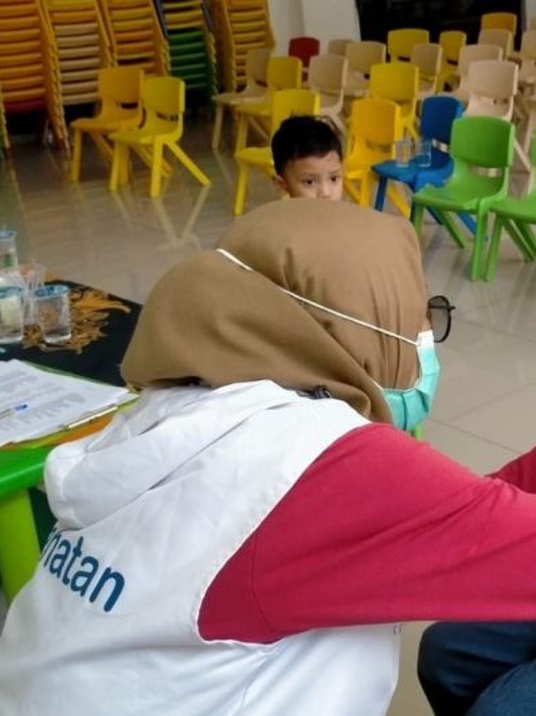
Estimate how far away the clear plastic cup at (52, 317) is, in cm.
236.1
